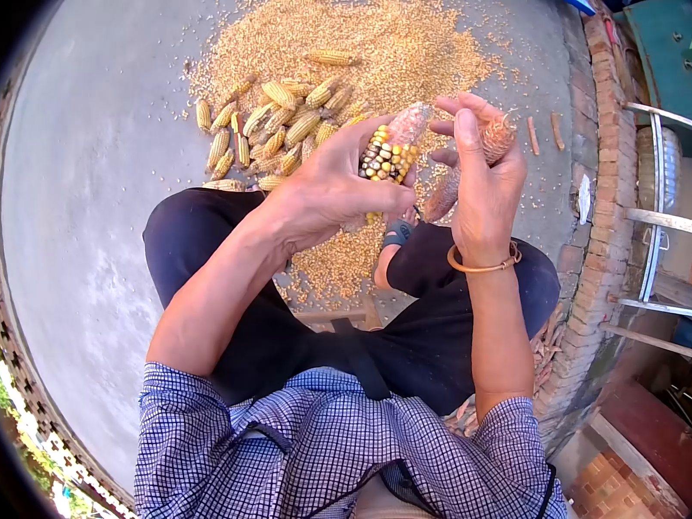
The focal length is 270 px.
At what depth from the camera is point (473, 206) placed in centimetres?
17.7

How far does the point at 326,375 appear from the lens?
13.30 inches

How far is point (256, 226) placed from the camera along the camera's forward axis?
0.620 feet

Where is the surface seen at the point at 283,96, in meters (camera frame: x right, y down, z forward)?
(-0.154, -0.374, 0.524)

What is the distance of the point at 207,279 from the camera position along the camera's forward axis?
205 millimetres

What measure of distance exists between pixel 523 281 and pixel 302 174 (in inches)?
10.99

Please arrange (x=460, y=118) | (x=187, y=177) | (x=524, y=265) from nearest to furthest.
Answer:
(x=460, y=118)
(x=524, y=265)
(x=187, y=177)

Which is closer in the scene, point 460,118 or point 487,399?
point 460,118

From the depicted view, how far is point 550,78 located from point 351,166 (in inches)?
39.46

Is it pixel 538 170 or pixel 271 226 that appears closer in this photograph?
pixel 271 226

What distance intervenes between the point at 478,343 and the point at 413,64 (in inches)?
26.61

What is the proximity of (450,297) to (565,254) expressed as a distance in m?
0.777

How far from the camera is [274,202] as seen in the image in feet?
0.584

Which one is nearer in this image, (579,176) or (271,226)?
(271,226)

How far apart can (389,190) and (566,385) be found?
1342 millimetres

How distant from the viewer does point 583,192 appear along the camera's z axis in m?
0.696

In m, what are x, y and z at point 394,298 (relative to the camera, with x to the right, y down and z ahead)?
(0.142, 0.115, 0.780)

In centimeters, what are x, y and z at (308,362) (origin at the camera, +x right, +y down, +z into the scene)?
(-5.6, 15.0, 36.7)

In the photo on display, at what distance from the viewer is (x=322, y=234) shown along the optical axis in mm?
211

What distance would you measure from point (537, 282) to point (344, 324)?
303 mm

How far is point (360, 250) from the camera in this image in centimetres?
73.3

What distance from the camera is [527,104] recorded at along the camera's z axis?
0.619 meters

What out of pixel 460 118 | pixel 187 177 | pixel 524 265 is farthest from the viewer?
pixel 187 177
